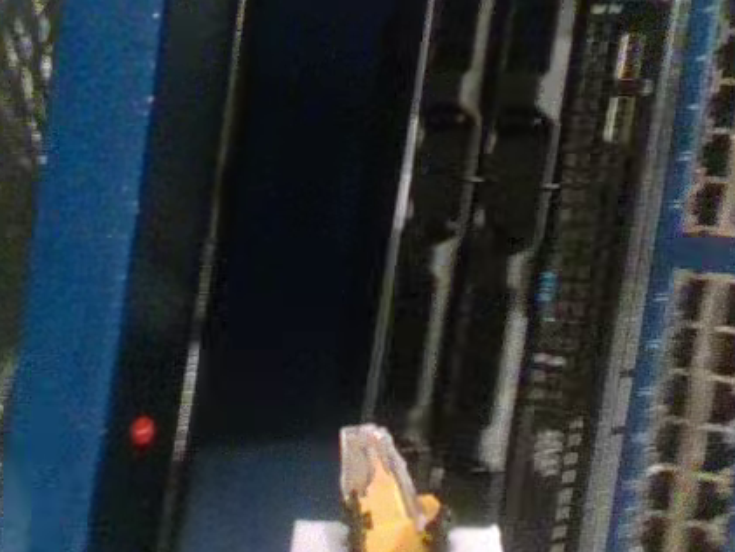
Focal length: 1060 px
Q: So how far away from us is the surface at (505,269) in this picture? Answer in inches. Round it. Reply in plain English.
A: The depth of the surface at (505,269) is 13 in.
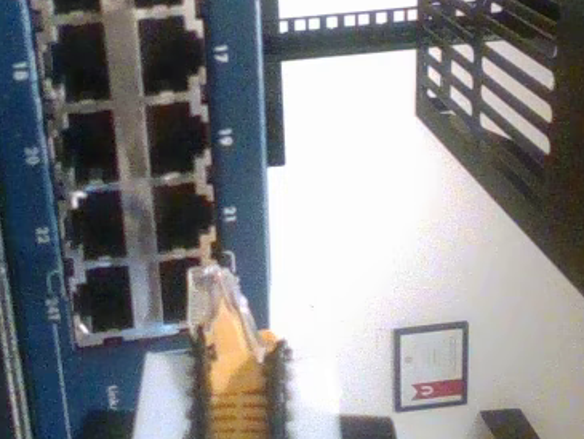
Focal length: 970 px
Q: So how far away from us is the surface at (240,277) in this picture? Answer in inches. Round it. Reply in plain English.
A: The depth of the surface at (240,277) is 7 in.
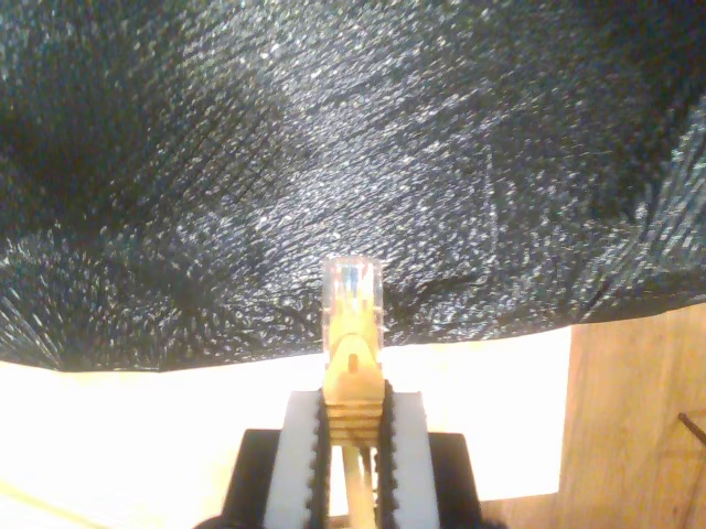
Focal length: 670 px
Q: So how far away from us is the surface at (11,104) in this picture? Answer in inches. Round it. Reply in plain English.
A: The depth of the surface at (11,104) is 14 in.
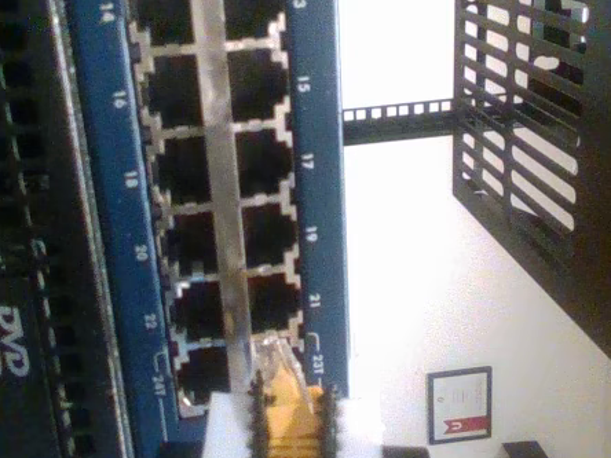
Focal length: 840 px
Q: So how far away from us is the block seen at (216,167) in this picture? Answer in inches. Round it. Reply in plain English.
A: The depth of the block seen at (216,167) is 6 in.
